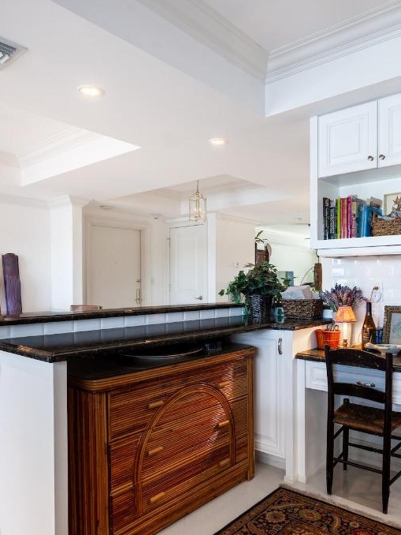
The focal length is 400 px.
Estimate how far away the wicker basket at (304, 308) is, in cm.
282.4
